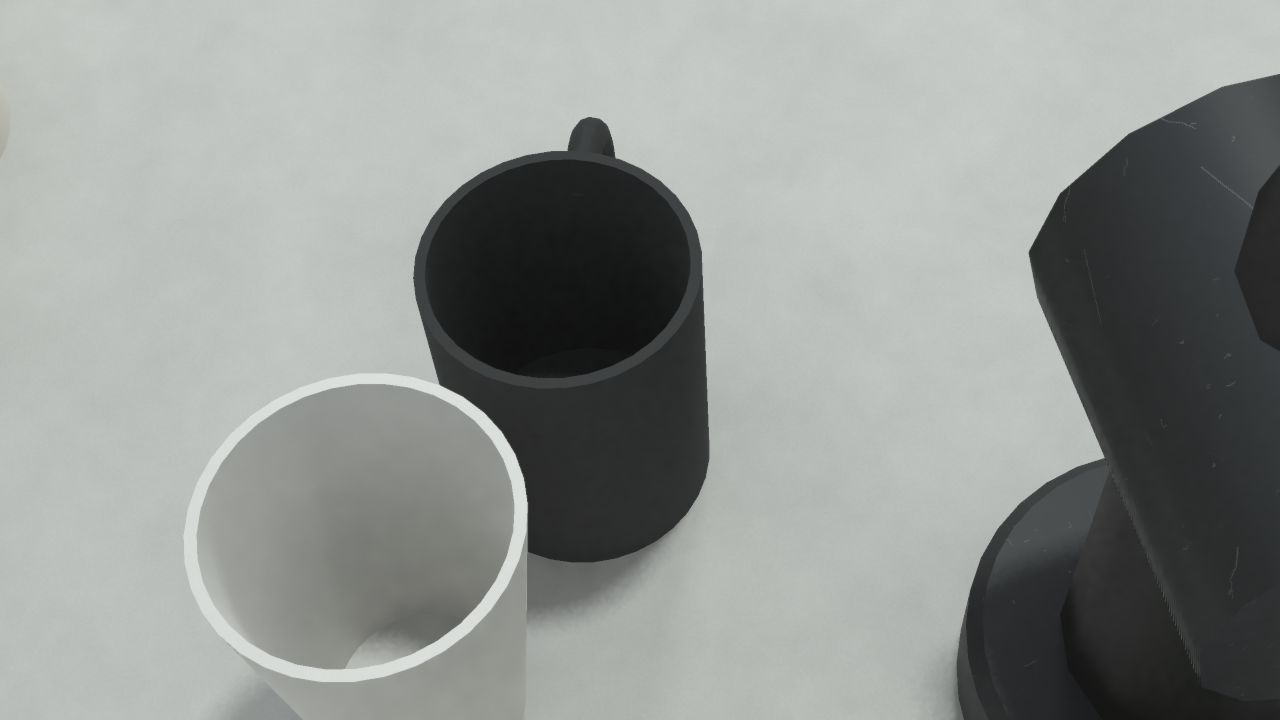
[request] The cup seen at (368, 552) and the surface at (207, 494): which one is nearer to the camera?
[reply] surface at (207, 494)
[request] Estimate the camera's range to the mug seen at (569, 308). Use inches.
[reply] 21.9
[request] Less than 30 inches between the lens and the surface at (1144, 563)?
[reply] yes
